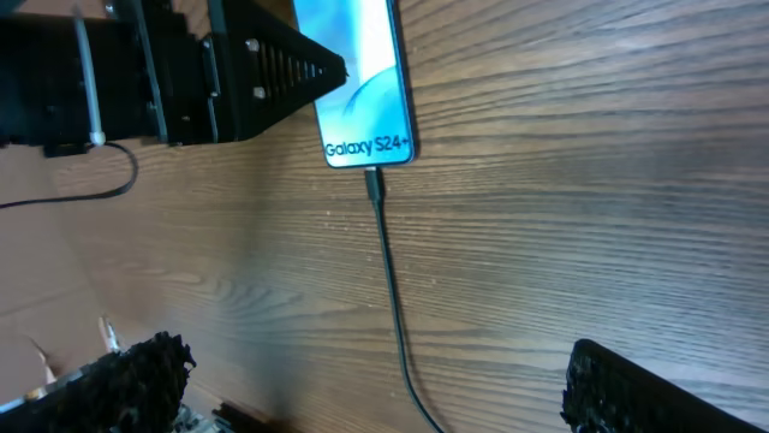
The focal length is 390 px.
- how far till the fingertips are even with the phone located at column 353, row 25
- Still 181 millimetres.
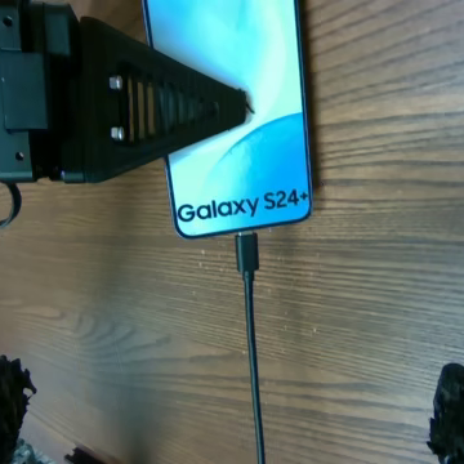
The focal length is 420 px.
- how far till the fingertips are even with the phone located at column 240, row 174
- Still 134 millimetres.
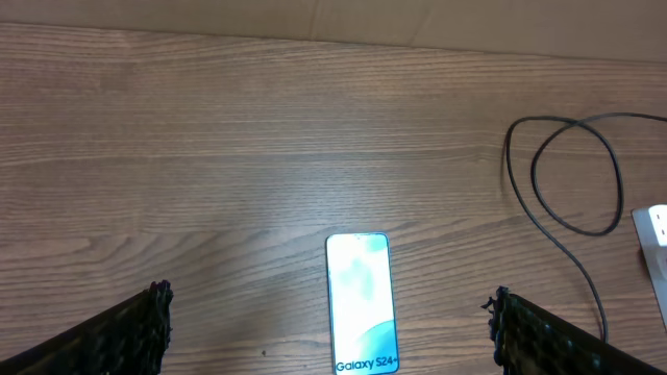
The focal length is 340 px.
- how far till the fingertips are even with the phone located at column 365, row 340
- Still 194 millimetres.
